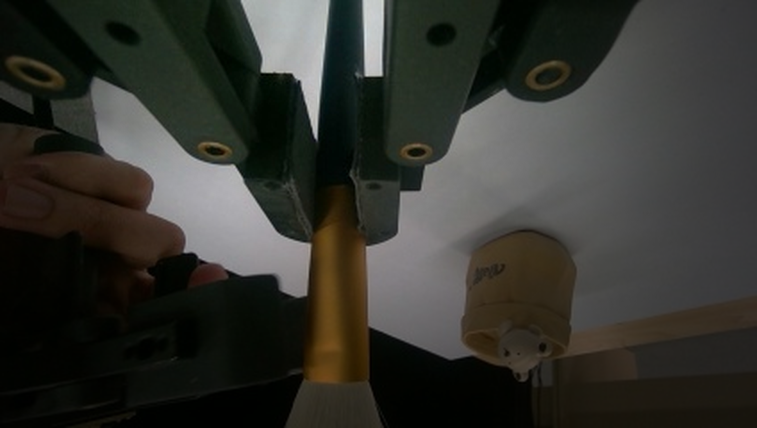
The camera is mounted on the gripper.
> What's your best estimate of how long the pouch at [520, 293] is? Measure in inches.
4.0 in
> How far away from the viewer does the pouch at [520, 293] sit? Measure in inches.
10.6 in
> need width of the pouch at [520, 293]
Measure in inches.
2.9 in
